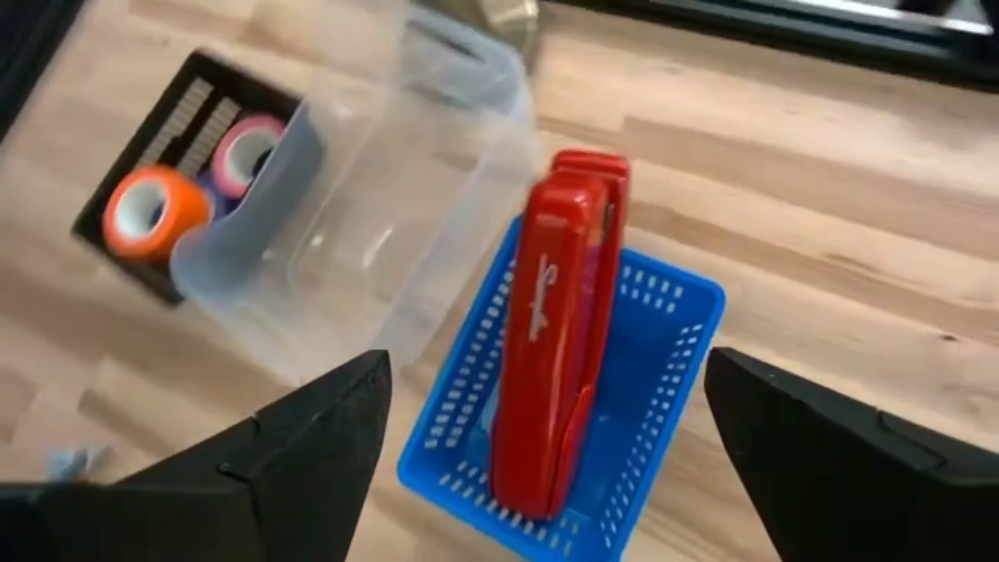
Question: After flipping this image so top swaps with bottom, is the orange tape on the right or left?
Answer: left

Question: Of the two sideways gaps around the orange tape, is the gap to the left border the smaller one?
Answer: yes

